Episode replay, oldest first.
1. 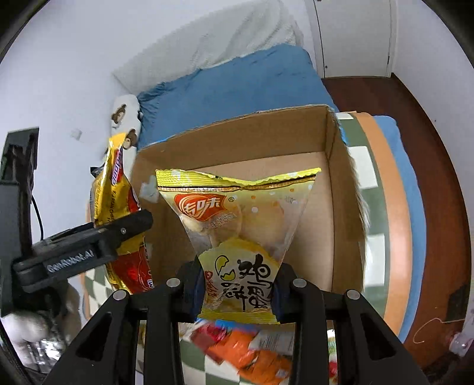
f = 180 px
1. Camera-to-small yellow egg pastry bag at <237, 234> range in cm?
8.4
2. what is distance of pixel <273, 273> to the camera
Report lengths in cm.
8.4
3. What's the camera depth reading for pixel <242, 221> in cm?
8.2
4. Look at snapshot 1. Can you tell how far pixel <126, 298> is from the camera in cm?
6.0
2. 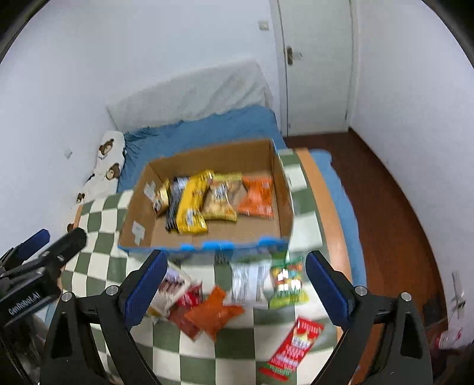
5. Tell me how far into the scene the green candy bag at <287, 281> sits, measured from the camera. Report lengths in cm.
33.4
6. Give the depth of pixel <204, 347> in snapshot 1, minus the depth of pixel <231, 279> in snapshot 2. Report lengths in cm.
-10.3
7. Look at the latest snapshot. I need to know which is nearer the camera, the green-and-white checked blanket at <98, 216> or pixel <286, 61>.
green-and-white checked blanket at <98, 216>
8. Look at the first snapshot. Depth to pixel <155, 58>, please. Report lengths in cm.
103.1
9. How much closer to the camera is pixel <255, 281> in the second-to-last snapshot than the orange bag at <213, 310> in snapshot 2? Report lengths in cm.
23.3
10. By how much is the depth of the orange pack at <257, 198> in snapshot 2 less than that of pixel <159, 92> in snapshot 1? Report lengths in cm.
81.3
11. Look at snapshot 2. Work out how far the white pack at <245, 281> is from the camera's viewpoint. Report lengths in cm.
35.3
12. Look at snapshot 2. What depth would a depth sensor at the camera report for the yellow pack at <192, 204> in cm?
44.9
